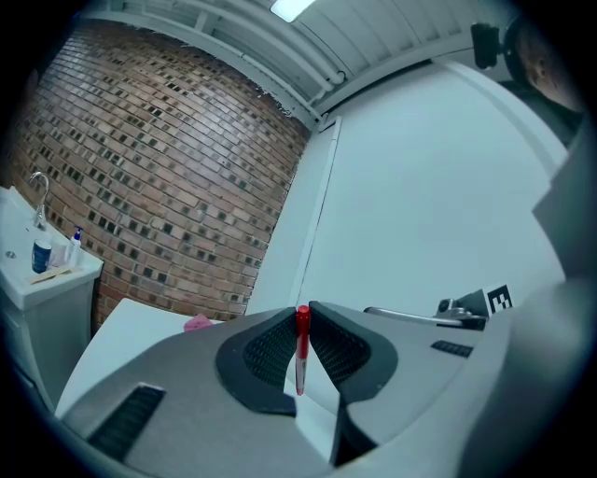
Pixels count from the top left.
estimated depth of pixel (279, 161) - 98.5 cm.
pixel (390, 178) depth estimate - 46.3 cm.
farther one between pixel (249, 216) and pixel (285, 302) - Pixel (249, 216).
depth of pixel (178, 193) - 56.9 cm.
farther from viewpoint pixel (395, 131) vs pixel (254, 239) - Pixel (254, 239).
